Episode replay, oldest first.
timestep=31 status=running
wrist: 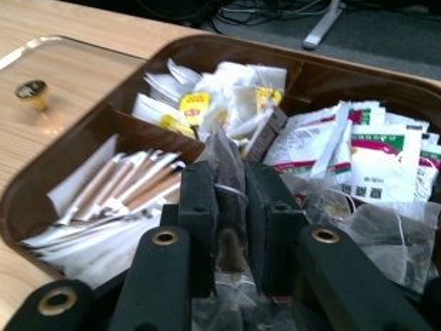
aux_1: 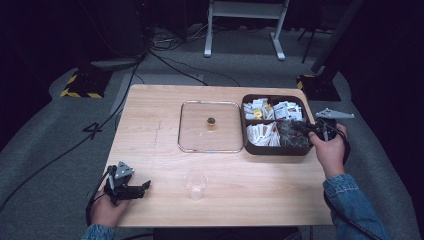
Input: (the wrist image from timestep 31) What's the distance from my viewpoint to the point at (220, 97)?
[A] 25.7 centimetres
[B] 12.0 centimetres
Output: A
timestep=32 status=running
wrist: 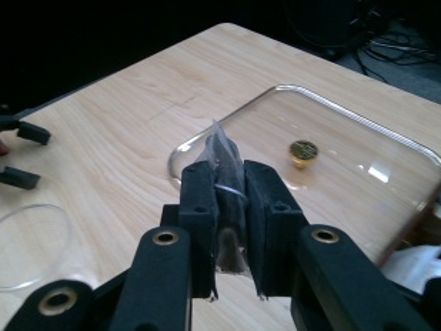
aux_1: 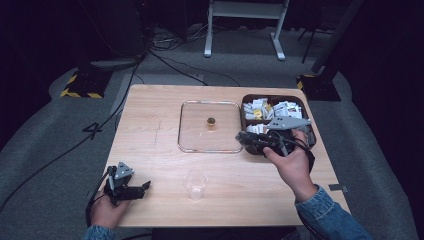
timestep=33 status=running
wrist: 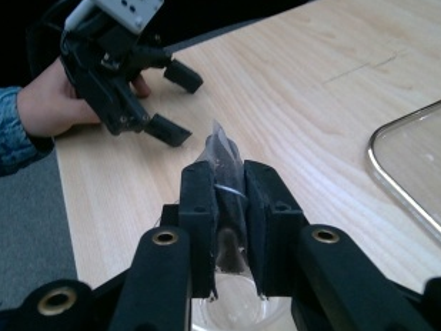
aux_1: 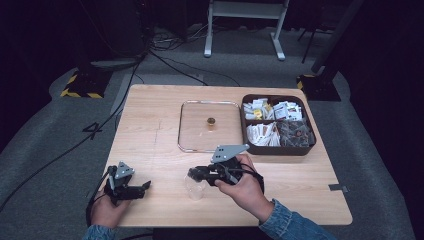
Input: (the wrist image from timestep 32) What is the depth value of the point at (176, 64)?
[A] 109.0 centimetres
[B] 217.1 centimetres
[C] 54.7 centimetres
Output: C
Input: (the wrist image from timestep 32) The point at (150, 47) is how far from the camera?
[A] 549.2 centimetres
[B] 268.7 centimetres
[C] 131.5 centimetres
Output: C
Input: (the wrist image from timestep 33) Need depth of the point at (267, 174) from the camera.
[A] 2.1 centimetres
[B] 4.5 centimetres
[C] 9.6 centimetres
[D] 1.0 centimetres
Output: C
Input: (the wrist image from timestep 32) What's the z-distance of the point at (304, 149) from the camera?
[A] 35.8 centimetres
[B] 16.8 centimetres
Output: A
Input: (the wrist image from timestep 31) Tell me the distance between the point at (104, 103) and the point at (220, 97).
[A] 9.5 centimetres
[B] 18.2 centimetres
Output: A
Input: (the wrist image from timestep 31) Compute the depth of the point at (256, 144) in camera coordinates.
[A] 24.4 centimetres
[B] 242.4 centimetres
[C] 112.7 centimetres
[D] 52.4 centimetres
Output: A
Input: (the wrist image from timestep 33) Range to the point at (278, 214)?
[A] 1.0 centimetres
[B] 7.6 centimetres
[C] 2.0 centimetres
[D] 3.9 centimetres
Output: B
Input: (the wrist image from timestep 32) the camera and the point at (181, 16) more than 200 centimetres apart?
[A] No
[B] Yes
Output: A
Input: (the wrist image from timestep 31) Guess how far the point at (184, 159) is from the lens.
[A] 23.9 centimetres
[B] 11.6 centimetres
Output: A
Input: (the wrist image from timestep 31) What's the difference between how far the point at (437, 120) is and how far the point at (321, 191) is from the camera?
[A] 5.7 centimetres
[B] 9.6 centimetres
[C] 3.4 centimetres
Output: A
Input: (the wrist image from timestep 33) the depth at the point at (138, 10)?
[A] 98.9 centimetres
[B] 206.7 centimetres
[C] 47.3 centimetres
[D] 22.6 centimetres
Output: D
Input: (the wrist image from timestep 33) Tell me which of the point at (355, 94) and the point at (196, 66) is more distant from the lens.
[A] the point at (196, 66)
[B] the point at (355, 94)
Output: A
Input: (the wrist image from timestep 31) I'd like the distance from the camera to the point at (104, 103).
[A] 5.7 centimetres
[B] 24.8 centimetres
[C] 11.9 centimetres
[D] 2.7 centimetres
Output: B
